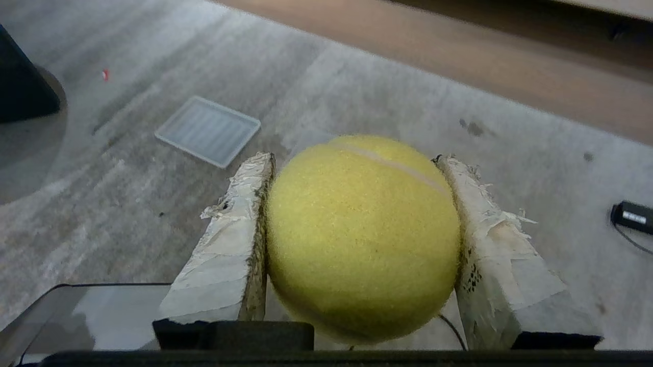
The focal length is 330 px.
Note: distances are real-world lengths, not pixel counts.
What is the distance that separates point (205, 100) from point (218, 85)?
2.75 inches

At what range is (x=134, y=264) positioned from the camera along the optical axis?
758 mm

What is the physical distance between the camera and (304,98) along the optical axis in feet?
3.266

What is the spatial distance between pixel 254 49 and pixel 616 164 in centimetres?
112.0

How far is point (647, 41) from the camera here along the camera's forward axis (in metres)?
1.029

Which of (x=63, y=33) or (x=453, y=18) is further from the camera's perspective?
(x=63, y=33)

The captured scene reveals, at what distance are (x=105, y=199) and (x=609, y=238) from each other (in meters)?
1.227

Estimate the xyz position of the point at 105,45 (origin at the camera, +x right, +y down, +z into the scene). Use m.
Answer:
(-0.834, -0.533, 1.225)

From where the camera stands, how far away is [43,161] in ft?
3.100

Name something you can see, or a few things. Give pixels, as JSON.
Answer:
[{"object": "fuzzy yellow-green tennis ball", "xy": [362, 235]}]

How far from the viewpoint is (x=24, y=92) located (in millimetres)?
960

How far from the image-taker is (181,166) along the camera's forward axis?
0.894m

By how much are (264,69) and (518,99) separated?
790 millimetres

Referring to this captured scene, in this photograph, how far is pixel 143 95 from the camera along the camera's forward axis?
1.059 meters

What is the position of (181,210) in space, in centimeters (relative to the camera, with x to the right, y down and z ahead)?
(-36.5, 6.2, 82.3)

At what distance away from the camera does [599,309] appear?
64.8 centimetres

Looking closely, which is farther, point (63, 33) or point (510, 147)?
point (63, 33)

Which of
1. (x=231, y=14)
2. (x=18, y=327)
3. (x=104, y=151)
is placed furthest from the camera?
(x=231, y=14)
